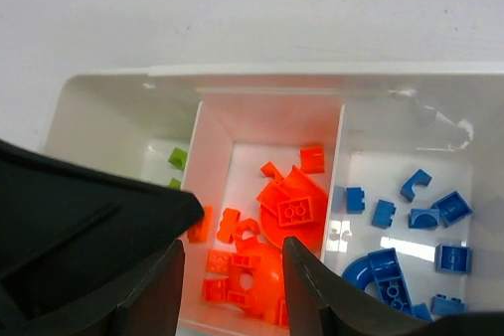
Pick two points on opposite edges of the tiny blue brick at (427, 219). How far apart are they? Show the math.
Physical span ≈ 1.7 cm
Edge pixels: (409, 219), (439, 219)
Span in pixels = 439 - 409 = 30 px
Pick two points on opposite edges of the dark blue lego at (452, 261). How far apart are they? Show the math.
Physical span ≈ 1.5 cm
Edge pixels: (452, 272), (454, 246)
Span in pixels = √((454 - 452)² + (272 - 246)²) = 26 px
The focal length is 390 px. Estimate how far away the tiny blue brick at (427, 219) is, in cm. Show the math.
Distance = focal length × physical span / span in pixels = 390 × 1.7 / 30 = 22.1 cm
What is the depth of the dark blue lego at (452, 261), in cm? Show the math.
Distance = focal length × physical span / span in pixels = 390 × 1.5 / 26 = 22.5 cm
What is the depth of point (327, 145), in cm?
26.9
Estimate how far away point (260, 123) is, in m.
0.257
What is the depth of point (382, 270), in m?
0.230
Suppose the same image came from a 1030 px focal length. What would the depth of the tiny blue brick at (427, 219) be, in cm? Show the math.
Distance = focal length × physical span / span in pixels = 1030 × 1.7 / 30 = 58.4 cm
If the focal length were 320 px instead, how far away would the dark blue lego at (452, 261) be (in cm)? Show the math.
Distance = focal length × physical span / span in pixels = 320 × 1.5 / 26 = 18.5 cm
